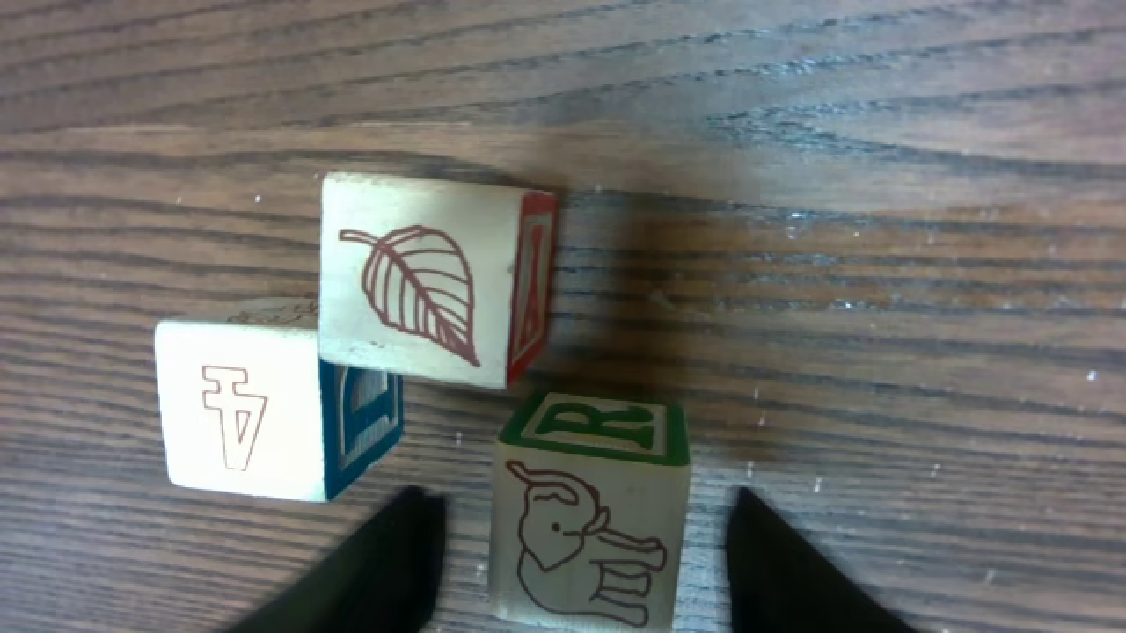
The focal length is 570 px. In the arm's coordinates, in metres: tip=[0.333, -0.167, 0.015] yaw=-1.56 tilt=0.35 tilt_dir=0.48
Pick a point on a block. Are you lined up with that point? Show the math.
Block: pixel (278, 421)
Where the gripper would land: (559, 520)
Offset right in the image ~ -0.045 m
Offset up in the image ~ 0.017 m
Image right, in the arm's axes = (cos(yaw), sin(yaw)) = (cos(-1.56), sin(-1.56)) = (0.011, -1.000)
Image up, in the arm's axes = (-sin(yaw), cos(yaw)) = (1.000, 0.011)
Move = offset right * image right + offset up * image up = -0.045 * (0.011, -1.000) + 0.017 * (1.000, 0.011) = (0.017, 0.045) m
Goal = tip + move = (0.333, -0.167) + (0.017, 0.045) = (0.350, -0.122) m
Length of the move = sqrt(0.017**2 + 0.045**2) = 0.048 m
Lined up (within 0.02 m)? 0.048 >= 0.02, so no
